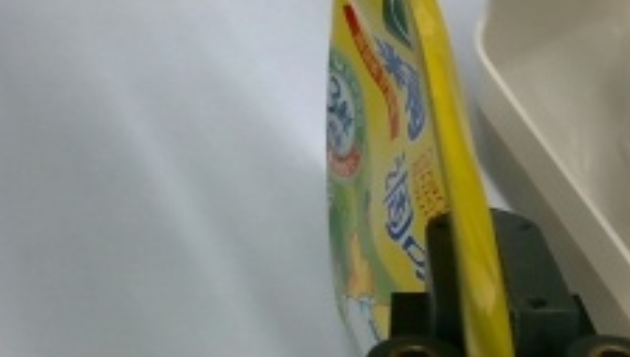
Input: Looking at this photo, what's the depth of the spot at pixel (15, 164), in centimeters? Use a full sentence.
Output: The range from the camera to the spot at pixel (15, 164) is 33cm.
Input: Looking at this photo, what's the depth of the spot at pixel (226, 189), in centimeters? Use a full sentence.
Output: The range from the camera to the spot at pixel (226, 189) is 31cm.
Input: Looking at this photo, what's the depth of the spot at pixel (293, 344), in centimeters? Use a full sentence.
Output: The range from the camera to the spot at pixel (293, 344) is 27cm.
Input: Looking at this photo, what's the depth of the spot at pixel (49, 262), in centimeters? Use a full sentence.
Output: The range from the camera to the spot at pixel (49, 262) is 30cm.
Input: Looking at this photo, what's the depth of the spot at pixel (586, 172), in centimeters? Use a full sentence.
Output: The range from the camera to the spot at pixel (586, 172) is 28cm.
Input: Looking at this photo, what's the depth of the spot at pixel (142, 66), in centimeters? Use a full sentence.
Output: The range from the camera to the spot at pixel (142, 66) is 35cm.
